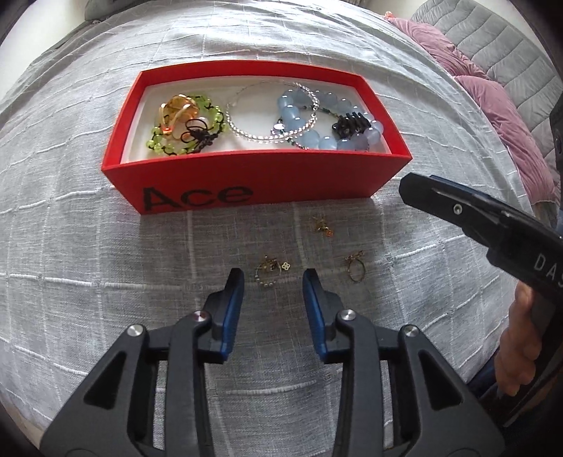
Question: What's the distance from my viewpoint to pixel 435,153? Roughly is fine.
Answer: 22 centimeters

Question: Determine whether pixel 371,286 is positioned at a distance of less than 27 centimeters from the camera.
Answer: yes

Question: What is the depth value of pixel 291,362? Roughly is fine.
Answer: 11 centimeters

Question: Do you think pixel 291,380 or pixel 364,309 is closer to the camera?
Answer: pixel 291,380

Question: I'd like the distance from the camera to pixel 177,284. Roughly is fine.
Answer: 12 centimeters

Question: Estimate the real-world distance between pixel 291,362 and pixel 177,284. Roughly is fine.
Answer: 8 centimeters

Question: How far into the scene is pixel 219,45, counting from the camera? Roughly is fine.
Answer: 21 centimeters

